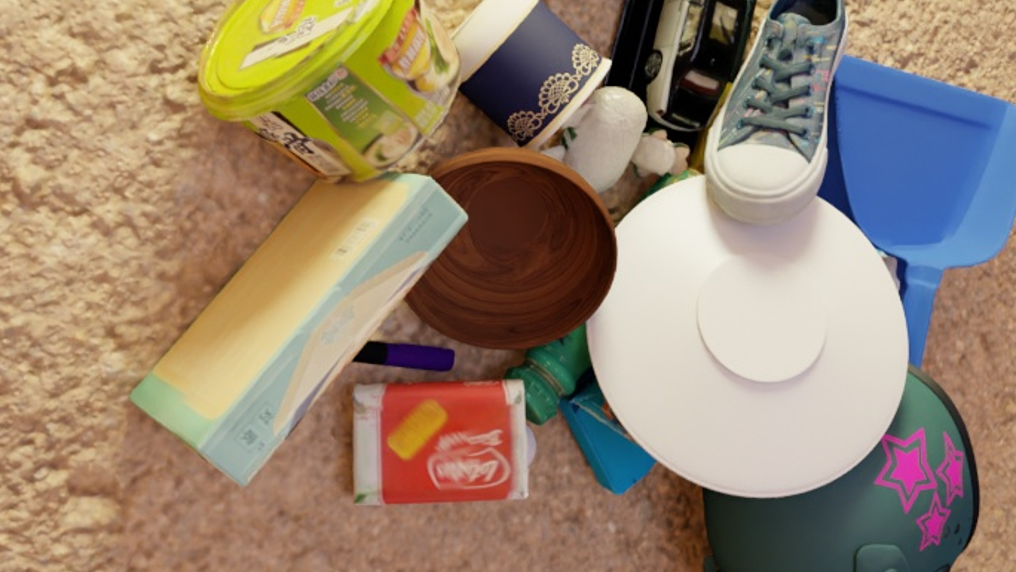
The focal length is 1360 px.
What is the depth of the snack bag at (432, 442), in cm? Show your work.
Opposite edges: (352, 444), (533, 444)
Physical span ~ 11.8 cm
Span in the image = 533 - 352 = 181 px
Depth = focal length * physical span / span in the image = 1360 * 11.8 / 181 = 88.7 cm
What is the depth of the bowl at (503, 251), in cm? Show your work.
Opposite edges: (411, 289), (610, 287)
Physical span ~ 13.3 cm
Span in the image = sqrt((610 - 411)**2 + (289 - 287)**2) = 199 px
Depth = focal length * physical span / span in the image = 1360 * 13.3 / 199 = 90.9 cm
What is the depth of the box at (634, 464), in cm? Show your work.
Opposite edges: (601, 487), (894, 258)
Physical span ~ 27.1 cm
Span in the image = sqrt((894 - 601)**2 + (487 - 258)**2) = 372 px
Depth = focal length * physical span / span in the image = 1360 * 27.1 / 372 = 99.1 cm
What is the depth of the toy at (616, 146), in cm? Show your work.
Opposite edges: (596, 89), (684, 170)
Physical span ~ 8.4 cm
Span in the image = sqrt((684 - 596)**2 + (170 - 89)**2) = 120 px
Depth = focal length * physical span / span in the image = 1360 * 8.4 / 120 = 95.2 cm
